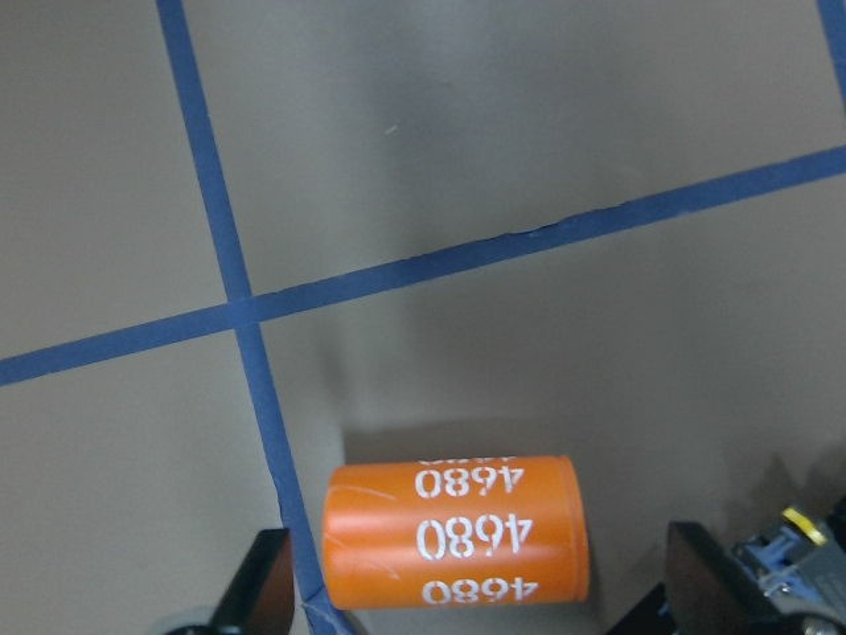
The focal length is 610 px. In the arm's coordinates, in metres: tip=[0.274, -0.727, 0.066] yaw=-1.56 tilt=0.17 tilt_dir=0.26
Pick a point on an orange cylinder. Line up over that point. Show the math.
Orange cylinder: at (456, 532)
Spot straight below the gripper: (471, 512)
Error right in the image ≈ -0.005 m
Error up in the image ≈ -0.006 m
Image right, in the arm's axes = (cos(yaw), sin(yaw)) = (cos(-1.56), sin(-1.56)) = (0.011, -1.000)
Image up, in the arm's axes = (-sin(yaw), cos(yaw)) = (1.000, 0.011)
Move = error right × image right + error up × image up = -0.005 × (0.011, -1.000) + (-0.006) × (1.000, 0.011) = (-0.006, 0.005) m
New position = tip + move = (0.274, -0.727) + (-0.006, 0.005) = (0.268, -0.722) m
Distance to move = √((-0.006)² + 0.005²) = 0.008 m
Lined up before the move (within 0.02 m)? 0.008 < 0.02, so yes
